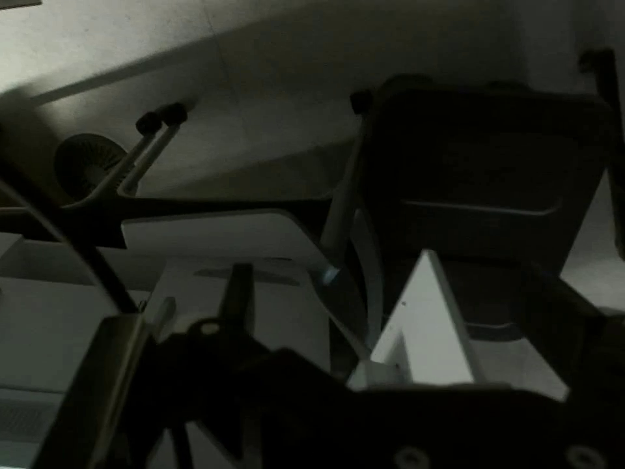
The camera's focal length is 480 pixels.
Based on this photo, what's the distance between point <593, 159> and point <264, 250>?
[1] 193.7 centimeters [2] 69.5 centimeters [3] 41.6 centimeters [4] 116.0 centimeters
-> [2]
Based on this photo, what's the distance between point <281, 139> and point <299, 184>?
[1] 7.0 centimeters [2] 26.9 centimeters [3] 13.7 centimeters
-> [3]
Based on this photo, what's the distance between point <37, 437> and point <589, 92>?
[1] 126.8 centimeters [2] 86.4 centimeters
-> [1]
